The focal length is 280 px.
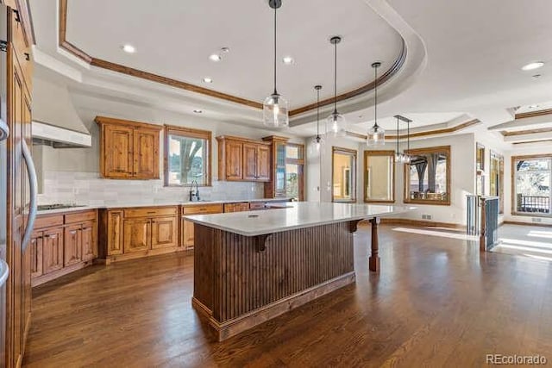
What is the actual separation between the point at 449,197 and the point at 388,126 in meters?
2.64

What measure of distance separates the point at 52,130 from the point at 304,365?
12.2ft

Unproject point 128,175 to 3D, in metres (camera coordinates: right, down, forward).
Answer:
(-2.46, -0.14, 4.70)

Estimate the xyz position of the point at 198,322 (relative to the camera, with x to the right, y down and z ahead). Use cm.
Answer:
(-67, 120, 243)

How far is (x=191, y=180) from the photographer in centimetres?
578

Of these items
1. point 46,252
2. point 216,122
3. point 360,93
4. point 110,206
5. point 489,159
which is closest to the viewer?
point 46,252

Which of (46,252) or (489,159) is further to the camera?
(489,159)

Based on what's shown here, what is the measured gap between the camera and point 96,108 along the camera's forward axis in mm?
4609

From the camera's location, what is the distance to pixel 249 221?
2.37 m

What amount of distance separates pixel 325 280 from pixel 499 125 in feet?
21.2

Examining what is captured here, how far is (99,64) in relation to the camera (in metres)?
3.82

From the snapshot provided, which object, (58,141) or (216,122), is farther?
(216,122)

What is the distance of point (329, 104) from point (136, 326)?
16.0 ft

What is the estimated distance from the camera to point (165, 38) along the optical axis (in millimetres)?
3213

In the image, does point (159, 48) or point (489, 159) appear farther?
point (489, 159)

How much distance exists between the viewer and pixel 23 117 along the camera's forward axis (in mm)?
1822

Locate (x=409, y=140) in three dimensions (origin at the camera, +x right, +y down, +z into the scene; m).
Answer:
(4.15, -1.34, 8.75)

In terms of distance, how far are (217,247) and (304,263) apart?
107cm

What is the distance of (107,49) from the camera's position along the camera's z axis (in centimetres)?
349

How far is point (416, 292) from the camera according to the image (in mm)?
3154

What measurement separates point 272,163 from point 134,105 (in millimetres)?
3104

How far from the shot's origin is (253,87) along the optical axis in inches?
191

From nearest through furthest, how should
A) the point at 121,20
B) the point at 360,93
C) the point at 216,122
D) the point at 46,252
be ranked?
the point at 121,20 < the point at 46,252 < the point at 360,93 < the point at 216,122
